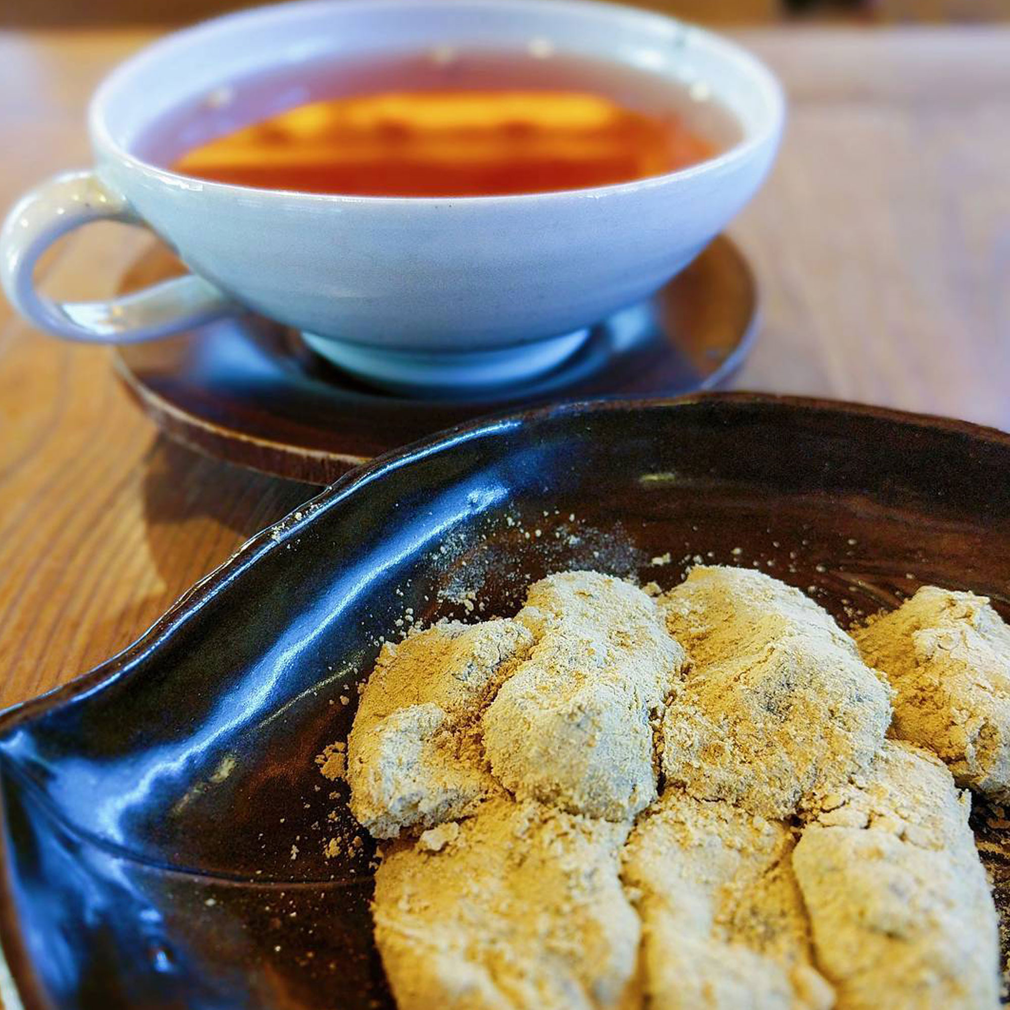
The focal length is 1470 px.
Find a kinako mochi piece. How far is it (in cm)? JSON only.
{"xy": [764, 696], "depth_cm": 19.2}
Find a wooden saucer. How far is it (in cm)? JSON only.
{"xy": [358, 423], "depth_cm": 23.6}
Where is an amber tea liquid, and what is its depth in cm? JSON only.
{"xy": [441, 125], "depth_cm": 28.2}
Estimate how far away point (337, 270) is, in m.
0.218
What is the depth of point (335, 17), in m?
0.298
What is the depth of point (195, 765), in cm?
18.9
